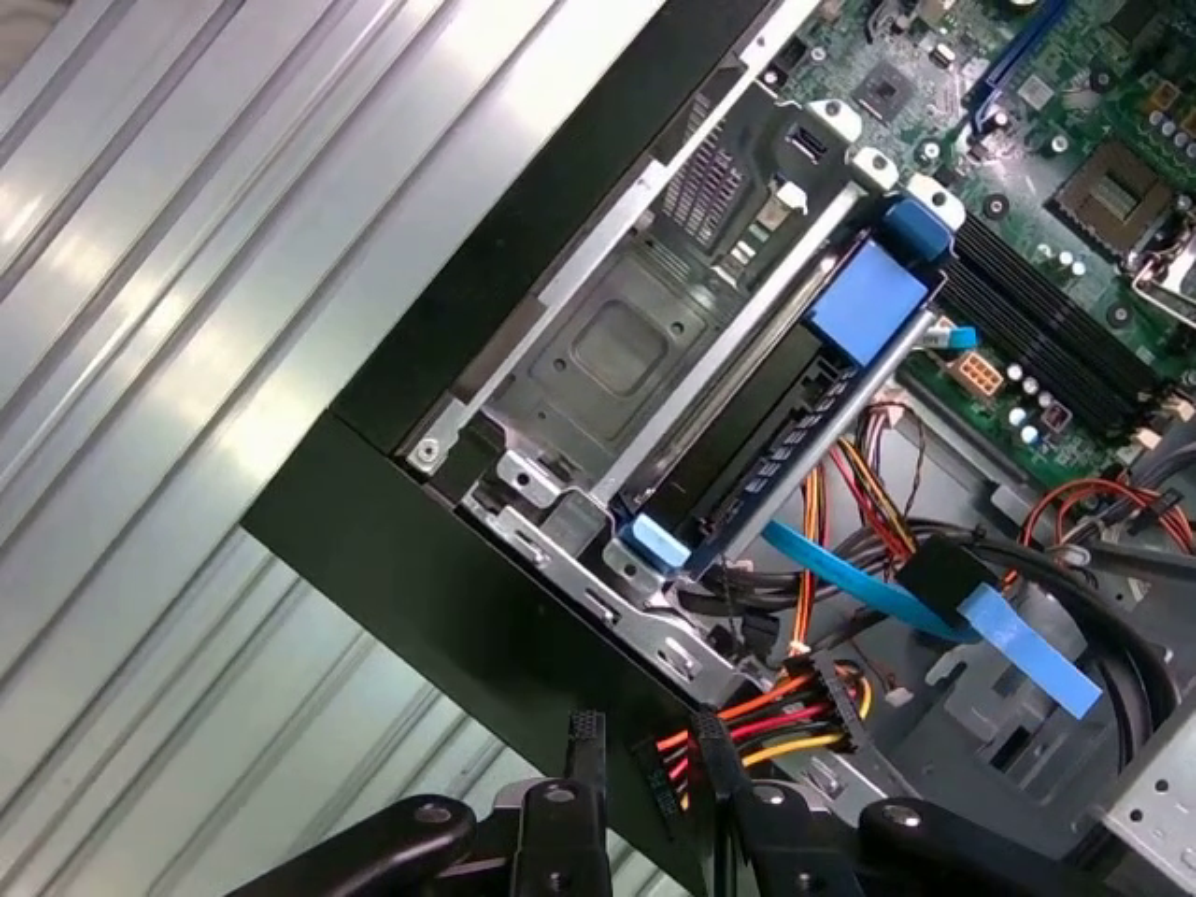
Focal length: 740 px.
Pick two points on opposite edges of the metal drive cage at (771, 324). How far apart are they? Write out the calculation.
True size ~ 13.8 cm
Edge pixels: (557, 588), (897, 171)
Apparent size = sqrt((897 - 557)**2 + (588 - 171)**2) = 538 px
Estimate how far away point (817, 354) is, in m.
0.196
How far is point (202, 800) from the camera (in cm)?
35.2
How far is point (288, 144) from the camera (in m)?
0.348
